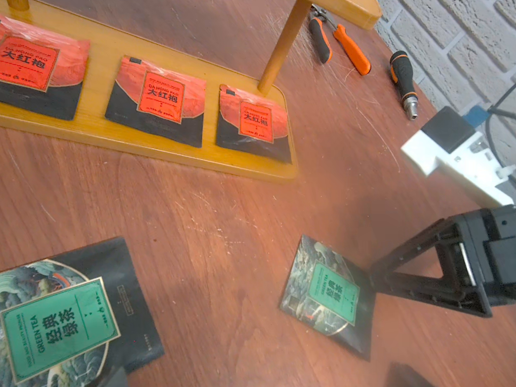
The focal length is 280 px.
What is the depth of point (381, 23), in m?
0.683
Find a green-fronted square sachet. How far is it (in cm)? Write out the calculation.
Pixel: (57, 325)
Opposite edges: (46, 295), (68, 359)
Apparent span = √((68 - 46)² + (359 - 295)²) = 68 px
Real span ≈ 3.7 cm
Depth = focal length · real span / apparent span = 280 · 3.7 / 68 = 15.2 cm
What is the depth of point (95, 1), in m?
0.300
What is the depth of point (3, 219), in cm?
17.7
